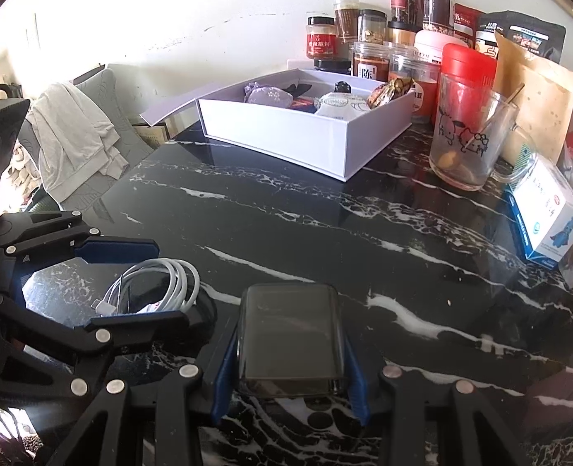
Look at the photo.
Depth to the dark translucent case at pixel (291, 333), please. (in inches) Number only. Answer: 3.6
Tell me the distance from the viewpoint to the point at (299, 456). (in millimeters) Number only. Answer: 88
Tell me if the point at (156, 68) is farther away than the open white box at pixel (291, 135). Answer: Yes.
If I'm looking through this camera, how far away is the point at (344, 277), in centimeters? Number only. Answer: 16.3
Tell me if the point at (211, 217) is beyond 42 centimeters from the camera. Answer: No.
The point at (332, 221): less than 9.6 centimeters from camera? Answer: No.
